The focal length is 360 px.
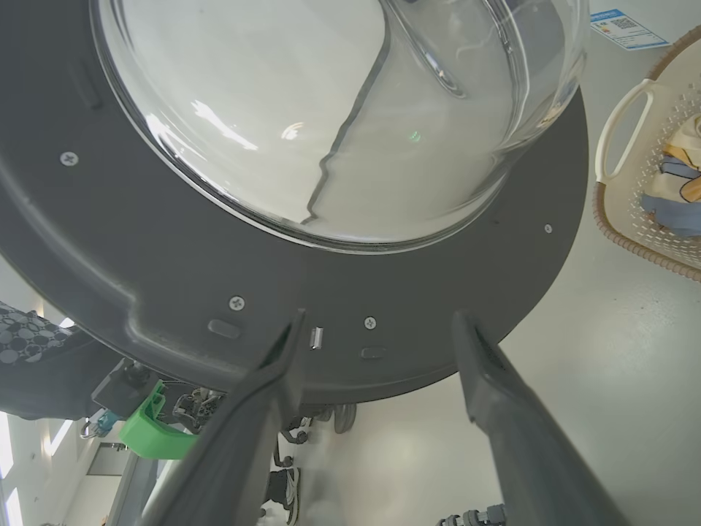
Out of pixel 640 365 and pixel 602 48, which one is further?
pixel 602 48

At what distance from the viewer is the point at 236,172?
0.553ft

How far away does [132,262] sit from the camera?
0.523 feet

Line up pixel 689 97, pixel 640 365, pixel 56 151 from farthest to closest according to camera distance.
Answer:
pixel 640 365 → pixel 689 97 → pixel 56 151

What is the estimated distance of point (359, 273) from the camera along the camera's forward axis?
7.37 inches

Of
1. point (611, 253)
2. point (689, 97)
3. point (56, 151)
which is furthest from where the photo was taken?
point (611, 253)

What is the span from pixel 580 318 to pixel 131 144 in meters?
0.545

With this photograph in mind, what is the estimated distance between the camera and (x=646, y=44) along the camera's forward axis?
1.461 ft

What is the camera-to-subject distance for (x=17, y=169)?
0.147 m

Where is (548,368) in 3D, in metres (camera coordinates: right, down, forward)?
(0.294, 0.157, 0.514)

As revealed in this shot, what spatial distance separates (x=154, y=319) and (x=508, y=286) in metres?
0.193

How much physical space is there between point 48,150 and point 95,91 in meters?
0.033

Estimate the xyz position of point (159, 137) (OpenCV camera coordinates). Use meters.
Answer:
(-0.086, -0.057, 0.164)

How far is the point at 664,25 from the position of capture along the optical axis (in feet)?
1.301

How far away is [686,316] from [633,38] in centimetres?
39.1

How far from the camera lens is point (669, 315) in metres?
0.380

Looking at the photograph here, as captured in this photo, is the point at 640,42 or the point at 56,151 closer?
the point at 56,151

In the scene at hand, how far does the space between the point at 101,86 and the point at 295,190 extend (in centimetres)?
9.7

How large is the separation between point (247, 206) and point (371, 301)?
77 millimetres

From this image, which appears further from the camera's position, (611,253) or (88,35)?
(611,253)

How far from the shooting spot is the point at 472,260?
0.210m

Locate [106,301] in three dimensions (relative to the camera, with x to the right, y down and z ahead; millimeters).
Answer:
(-101, 16, 151)

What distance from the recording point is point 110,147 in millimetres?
162
